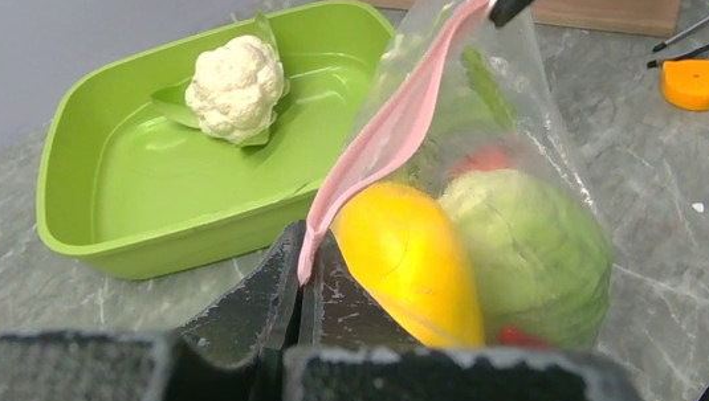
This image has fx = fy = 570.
How far away from the viewer does pixel 525,310 sit? About 10.0 inches
Does the camera see pixel 86,286 at a greater distance than pixel 526,158? Yes
Tell me the distance from the viewpoint to pixel 0,246. About 22.5 inches
Please report the distance between the lens and pixel 651,68. About 23.2 inches
Distance, pixel 526,158 to pixel 700,127? About 13.7 inches
what depth is pixel 700,127 at About 20.8 inches
What's the depth of pixel 104,234 in this frame? About 21.5 inches
I'm wondering how far pixel 651,68 is from pixel 104,234. About 22.6 inches
